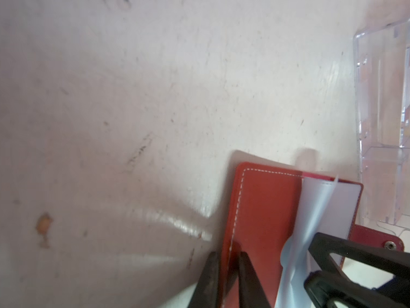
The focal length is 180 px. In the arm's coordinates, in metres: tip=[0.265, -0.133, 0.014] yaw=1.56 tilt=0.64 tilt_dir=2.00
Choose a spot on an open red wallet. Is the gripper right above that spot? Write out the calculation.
Open red wallet: at (265, 203)
Where the gripper would land: (227, 265)
Offset right in the picture ≈ 0.025 m
Offset up in the picture ≈ 0.026 m
Picture right, in the arm's axes = (cos(yaw), sin(yaw)) = (cos(1.56), sin(1.56)) = (0.011, 1.000)
Picture up, in the arm's axes = (-sin(yaw), cos(yaw)) = (-1.000, 0.011)
Move = offset right · picture right + offset up · picture up = 0.025 · (0.011, 1.000) + 0.026 · (-1.000, 0.011) = (-0.026, 0.025) m
New position = tip + move = (0.265, -0.133) + (-0.026, 0.025) = (0.239, -0.108) m
Distance to move = √((-0.026)² + 0.025²) = 0.036 m
Lined up (within 0.02 m)? 0.036 ≥ 0.02, so no
